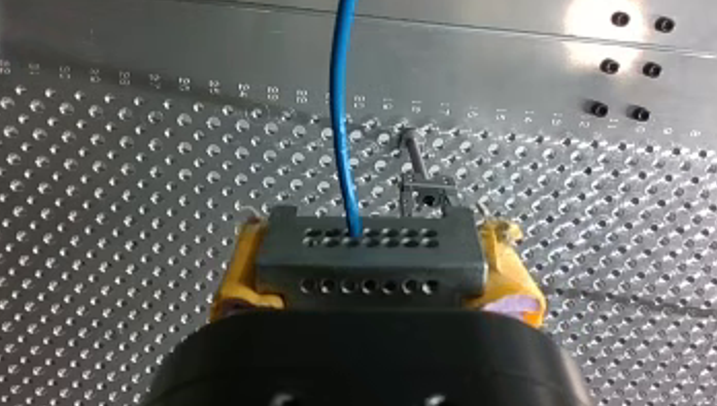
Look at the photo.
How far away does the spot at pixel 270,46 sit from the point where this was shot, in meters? 0.416 m.
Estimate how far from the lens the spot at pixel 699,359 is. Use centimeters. 51.0 cm.
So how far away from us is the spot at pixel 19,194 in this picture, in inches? 17.9 in.
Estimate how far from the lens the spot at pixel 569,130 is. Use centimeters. 43.8 cm.
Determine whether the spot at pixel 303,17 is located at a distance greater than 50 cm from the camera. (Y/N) N.
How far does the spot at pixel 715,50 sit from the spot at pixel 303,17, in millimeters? 279 mm.
